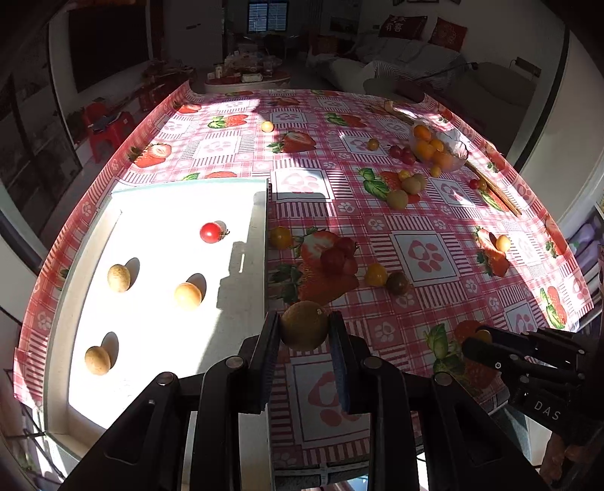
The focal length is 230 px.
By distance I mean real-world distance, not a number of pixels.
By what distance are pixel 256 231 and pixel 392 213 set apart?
0.535ft

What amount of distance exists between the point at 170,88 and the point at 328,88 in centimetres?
216.5

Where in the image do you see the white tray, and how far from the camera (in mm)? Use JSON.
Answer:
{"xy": [159, 340], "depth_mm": 154}

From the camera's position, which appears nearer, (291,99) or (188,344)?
(188,344)

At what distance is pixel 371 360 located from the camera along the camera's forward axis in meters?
0.078

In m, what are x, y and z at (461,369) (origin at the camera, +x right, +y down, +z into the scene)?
(0.144, 0.101, 0.160)

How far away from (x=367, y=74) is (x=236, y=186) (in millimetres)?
1664

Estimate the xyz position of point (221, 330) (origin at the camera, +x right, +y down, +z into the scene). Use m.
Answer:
(-0.065, 0.056, 0.168)

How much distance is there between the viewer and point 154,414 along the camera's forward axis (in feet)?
0.154

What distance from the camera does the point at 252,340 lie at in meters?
0.095

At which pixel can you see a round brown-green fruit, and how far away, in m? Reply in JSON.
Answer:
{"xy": [304, 324], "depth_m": 0.107}

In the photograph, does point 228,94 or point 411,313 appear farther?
point 228,94

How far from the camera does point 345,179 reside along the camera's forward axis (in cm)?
29.9

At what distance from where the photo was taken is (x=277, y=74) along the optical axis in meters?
1.481

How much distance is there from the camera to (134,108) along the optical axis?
5.932 feet

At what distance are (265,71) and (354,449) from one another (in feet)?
6.847

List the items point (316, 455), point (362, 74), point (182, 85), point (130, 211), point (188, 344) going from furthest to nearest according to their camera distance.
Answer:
point (362, 74) → point (182, 85) → point (130, 211) → point (188, 344) → point (316, 455)

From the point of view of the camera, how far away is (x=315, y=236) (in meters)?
0.235

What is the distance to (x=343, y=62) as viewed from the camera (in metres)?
1.781

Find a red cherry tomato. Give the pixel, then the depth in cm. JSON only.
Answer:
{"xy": [210, 232], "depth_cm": 20.3}

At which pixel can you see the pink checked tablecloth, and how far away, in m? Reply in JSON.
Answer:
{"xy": [415, 249], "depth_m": 0.237}
